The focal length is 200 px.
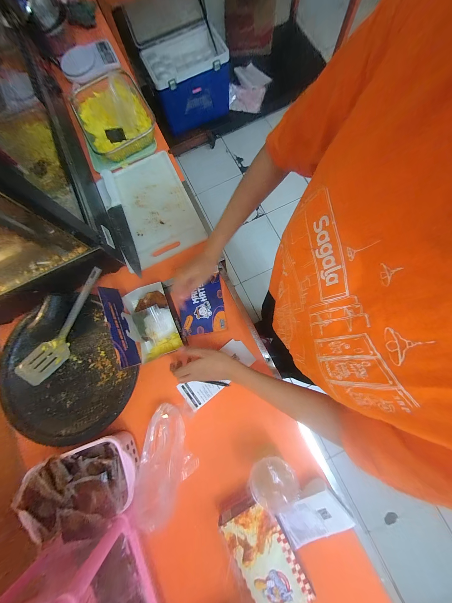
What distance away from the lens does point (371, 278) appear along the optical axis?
0.620ft

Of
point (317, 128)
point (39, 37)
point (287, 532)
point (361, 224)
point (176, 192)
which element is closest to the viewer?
point (361, 224)

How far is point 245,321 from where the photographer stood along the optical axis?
1.793 feet

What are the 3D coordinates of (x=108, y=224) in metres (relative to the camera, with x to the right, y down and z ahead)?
(-0.358, -0.234, 0.615)

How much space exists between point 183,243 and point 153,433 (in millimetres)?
496

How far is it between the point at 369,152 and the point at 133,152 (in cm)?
73.8

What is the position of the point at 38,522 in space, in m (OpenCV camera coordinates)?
(-0.372, 0.438, 0.403)

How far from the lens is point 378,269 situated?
0.185m

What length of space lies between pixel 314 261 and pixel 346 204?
0.062 meters

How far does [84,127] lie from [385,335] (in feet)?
3.172

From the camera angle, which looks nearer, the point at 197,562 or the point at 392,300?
the point at 392,300

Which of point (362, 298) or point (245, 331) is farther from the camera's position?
point (245, 331)

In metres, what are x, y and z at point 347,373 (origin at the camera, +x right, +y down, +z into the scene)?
(0.121, 0.072, 0.202)

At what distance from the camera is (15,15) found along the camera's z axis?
68.6 cm

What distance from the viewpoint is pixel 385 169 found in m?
0.169

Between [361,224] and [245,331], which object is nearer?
[361,224]

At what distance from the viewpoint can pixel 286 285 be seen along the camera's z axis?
0.294 m

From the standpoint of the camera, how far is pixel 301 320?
0.265 metres

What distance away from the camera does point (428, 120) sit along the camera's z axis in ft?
0.472

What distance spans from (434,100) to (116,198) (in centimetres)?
74.0

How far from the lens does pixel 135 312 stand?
53.9cm

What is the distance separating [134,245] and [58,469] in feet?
1.792

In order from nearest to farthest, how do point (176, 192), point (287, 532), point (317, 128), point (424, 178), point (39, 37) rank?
point (424, 178), point (317, 128), point (287, 532), point (176, 192), point (39, 37)
